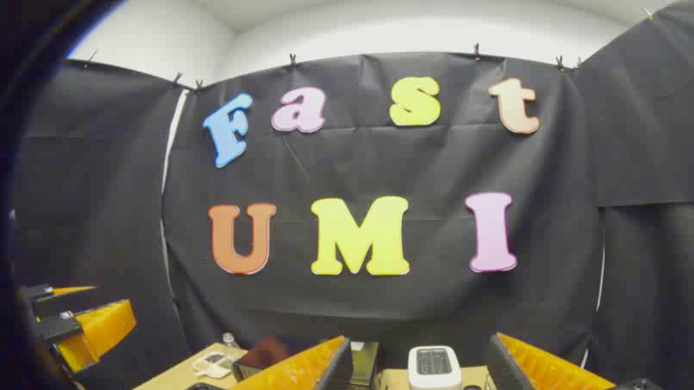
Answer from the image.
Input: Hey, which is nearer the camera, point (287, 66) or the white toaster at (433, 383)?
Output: the white toaster at (433, 383)
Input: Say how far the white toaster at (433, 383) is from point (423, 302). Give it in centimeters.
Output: about 40.1 centimeters
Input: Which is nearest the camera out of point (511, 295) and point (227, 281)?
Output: point (511, 295)
